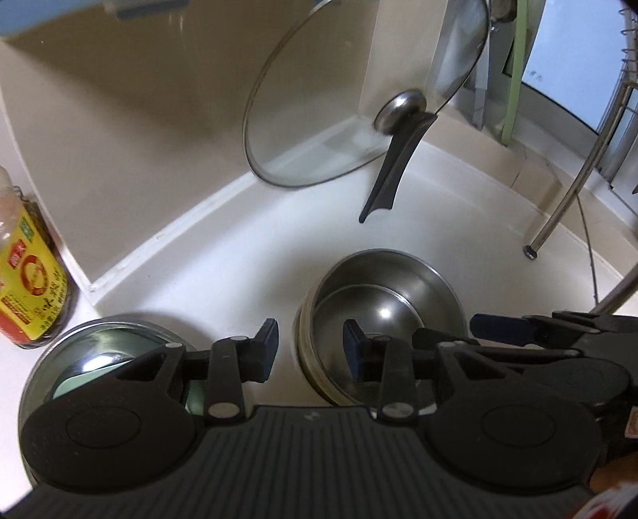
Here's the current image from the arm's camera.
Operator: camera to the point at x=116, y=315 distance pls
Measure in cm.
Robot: ~22.8 cm.
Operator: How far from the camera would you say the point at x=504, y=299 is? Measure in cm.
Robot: ~32.6 cm.
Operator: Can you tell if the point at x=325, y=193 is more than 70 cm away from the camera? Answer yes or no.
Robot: No.
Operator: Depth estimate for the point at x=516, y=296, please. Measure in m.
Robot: ~0.332 m.
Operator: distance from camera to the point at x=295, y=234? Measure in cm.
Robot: ~35.8 cm.
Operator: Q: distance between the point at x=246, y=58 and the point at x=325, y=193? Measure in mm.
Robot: ~229 mm.
